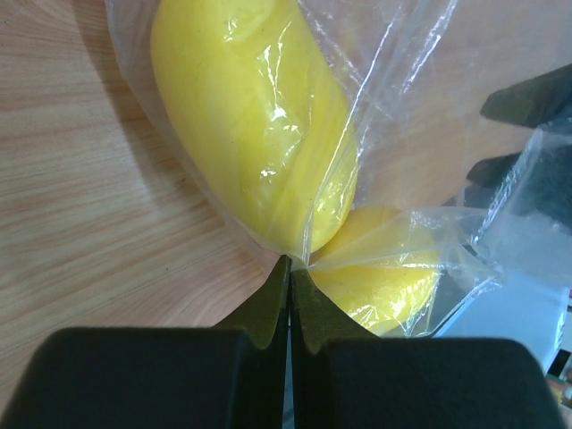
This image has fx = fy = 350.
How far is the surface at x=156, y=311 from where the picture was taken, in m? 0.152m
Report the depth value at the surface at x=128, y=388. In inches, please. 1.2in
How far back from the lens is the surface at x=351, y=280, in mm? 163mm
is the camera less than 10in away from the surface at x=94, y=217 Yes
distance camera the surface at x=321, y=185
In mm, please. 140mm
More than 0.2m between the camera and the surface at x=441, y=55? Yes
